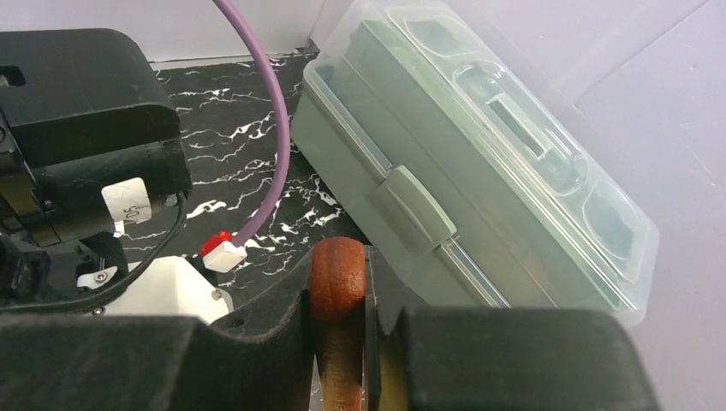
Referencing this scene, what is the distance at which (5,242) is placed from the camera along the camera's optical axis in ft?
0.453

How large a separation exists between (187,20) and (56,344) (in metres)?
0.586

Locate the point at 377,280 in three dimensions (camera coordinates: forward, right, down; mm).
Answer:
(101, 4, 19)

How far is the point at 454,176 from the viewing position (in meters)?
0.380

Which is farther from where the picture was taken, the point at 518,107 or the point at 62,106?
the point at 518,107

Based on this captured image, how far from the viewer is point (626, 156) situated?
44.9cm

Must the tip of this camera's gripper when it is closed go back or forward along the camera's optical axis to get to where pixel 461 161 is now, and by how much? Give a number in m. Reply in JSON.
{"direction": "forward", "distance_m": 0.220}

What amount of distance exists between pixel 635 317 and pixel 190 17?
0.621 meters

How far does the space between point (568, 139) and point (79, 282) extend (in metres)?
0.468

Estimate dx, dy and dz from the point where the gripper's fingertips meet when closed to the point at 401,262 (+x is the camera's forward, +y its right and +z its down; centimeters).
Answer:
(30.2, 5.4, 4.7)

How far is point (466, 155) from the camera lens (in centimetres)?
36.4

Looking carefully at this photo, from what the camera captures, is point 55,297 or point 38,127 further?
point 55,297

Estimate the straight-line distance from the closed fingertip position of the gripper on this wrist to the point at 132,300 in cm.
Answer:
12.1

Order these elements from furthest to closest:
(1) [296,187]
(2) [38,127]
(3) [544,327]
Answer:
(1) [296,187]
(2) [38,127]
(3) [544,327]

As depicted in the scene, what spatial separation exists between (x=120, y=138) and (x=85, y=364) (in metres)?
0.112

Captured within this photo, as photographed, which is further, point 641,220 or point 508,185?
point 641,220

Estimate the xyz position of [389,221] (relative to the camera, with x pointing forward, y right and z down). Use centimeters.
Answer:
(43.0, 2.9, 1.4)

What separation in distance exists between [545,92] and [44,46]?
0.508m

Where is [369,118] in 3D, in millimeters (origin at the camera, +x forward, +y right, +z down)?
(415, 6, -101)

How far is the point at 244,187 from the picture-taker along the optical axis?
44.0 cm

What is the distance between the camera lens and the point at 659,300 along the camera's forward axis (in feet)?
1.568

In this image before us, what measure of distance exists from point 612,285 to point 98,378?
1.270ft

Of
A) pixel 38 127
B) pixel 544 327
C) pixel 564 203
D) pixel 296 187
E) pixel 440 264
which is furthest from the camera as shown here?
pixel 296 187

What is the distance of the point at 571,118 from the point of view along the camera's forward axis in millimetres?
473

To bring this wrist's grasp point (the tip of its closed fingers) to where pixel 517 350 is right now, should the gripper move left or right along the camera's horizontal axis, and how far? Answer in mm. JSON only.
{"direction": "right", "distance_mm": 21}

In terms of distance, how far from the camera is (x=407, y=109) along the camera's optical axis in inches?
15.21

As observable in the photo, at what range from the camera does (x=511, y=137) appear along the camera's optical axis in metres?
0.375
